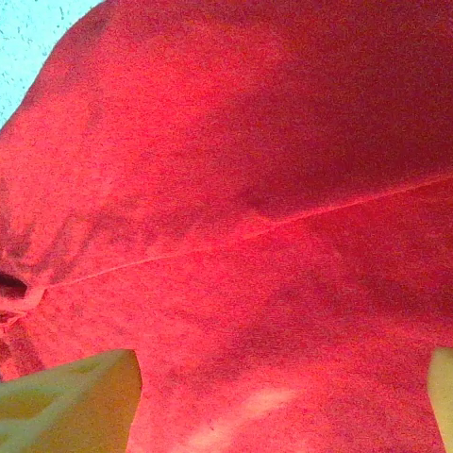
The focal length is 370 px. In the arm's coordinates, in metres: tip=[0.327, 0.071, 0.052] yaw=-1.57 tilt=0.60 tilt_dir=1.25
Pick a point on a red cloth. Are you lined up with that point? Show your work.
Red cloth: pixel (279, 198)
Where the gripper would land, going straight down: (347, 304)
Offset right in the picture: about -0.024 m
Offset up in the picture: about 0.035 m
Picture right, in the arm's axes = (cos(yaw), sin(yaw)) = (cos(-1.57), sin(-1.57)) = (0.001, -1.000)
Picture up, in the arm's axes = (-sin(yaw), cos(yaw)) = (1.000, 0.001)
Move = offset right * picture right + offset up * picture up = -0.024 * (0.001, -1.000) + 0.035 * (1.000, 0.001) = (0.035, 0.024) m
Goal = tip + move = (0.327, 0.071) + (0.035, 0.024) = (0.362, 0.095) m
Distance to move = sqrt(0.035^2 + 0.024^2) = 0.042 m
Lined up (within 0.02 m)? 0.042 >= 0.02, so no
